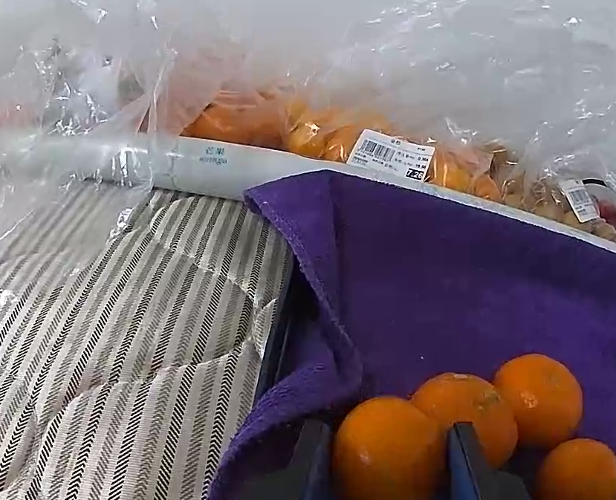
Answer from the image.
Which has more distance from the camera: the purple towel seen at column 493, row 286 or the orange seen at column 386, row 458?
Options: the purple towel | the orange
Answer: the purple towel
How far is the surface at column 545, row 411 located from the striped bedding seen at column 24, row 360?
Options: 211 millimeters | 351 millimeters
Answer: 211 millimeters
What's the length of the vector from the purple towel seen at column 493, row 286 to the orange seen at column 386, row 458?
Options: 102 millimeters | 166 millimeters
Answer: 166 millimeters
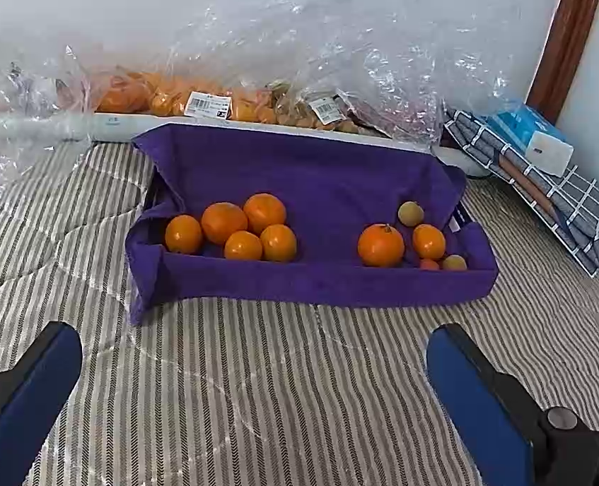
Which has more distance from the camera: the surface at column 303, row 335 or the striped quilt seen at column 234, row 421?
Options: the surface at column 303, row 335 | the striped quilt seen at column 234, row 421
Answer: the surface at column 303, row 335
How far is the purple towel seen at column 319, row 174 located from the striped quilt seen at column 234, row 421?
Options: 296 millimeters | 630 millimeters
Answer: 296 millimeters
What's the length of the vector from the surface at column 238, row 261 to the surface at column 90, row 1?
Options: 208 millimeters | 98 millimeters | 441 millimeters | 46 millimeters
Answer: 441 millimeters
